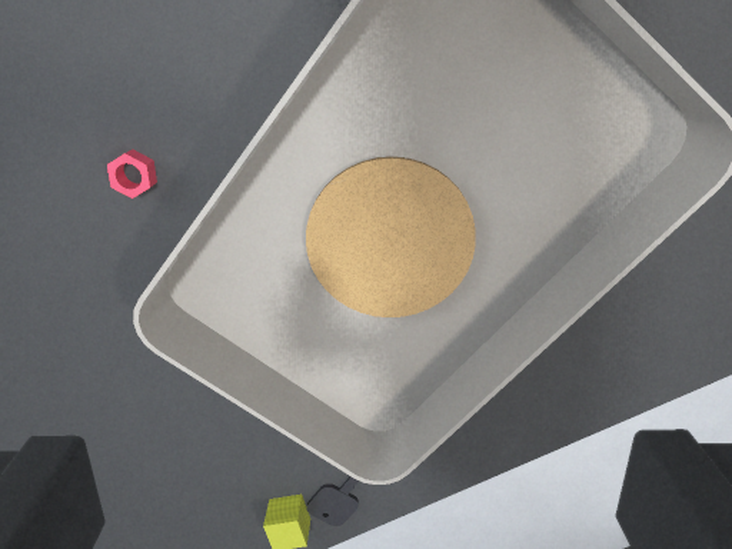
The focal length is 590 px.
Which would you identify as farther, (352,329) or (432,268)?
(352,329)

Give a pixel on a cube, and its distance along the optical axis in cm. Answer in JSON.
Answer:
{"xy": [288, 522], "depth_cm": 35.8}

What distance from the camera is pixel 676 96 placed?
258 millimetres

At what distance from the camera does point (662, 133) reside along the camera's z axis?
0.907 feet

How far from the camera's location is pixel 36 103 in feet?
0.92

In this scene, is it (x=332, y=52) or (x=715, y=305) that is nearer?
(x=332, y=52)

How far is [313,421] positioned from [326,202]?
12.2 centimetres

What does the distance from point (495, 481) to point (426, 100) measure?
4.566ft

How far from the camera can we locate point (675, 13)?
25.8 centimetres

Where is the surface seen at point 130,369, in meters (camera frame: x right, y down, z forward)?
(-0.137, 0.055, 0.342)

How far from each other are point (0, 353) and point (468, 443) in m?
0.28

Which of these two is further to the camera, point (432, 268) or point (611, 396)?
point (611, 396)

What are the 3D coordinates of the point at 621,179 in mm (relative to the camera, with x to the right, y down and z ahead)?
(124, -46, 286)

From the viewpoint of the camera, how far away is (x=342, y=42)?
26.4 cm

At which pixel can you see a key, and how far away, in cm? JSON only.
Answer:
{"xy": [333, 502], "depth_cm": 37.6}

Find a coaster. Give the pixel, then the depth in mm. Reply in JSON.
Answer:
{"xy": [391, 236], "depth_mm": 297}

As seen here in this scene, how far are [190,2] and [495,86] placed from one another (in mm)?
142

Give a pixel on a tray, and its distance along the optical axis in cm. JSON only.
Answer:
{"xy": [533, 175], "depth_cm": 28.6}

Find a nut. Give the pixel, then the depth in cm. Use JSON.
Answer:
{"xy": [123, 182], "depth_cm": 29.0}

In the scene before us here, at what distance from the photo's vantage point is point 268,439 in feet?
1.18

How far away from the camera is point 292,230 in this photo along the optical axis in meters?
0.30

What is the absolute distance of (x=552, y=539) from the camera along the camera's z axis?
156.8 cm
